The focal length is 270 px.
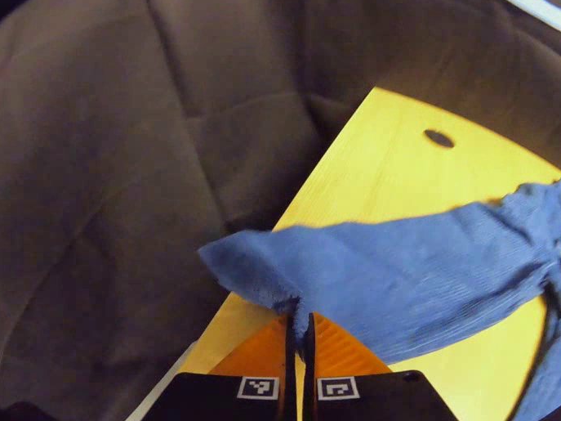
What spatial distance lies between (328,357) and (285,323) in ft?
0.132

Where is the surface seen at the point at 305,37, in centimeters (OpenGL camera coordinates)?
(3.4, 32.7, -34.2)

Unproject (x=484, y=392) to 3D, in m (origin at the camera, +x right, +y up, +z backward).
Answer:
(0.169, -0.172, -0.113)

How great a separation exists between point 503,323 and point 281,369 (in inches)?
8.76

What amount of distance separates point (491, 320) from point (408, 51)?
0.408 metres

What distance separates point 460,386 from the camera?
125mm

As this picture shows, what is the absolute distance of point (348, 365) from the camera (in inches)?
3.14

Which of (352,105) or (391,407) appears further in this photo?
(352,105)

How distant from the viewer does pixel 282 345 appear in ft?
0.324

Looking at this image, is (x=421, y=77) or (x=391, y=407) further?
(x=421, y=77)

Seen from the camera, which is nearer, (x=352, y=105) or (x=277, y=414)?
(x=277, y=414)

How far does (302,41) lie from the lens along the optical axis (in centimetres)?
35.2

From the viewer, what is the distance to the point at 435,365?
14.1 centimetres

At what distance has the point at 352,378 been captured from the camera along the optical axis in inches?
2.60

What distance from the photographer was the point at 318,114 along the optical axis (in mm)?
496

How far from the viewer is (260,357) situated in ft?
0.290

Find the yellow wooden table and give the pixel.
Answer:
(380,170)

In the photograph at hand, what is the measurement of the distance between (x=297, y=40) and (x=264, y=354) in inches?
18.60
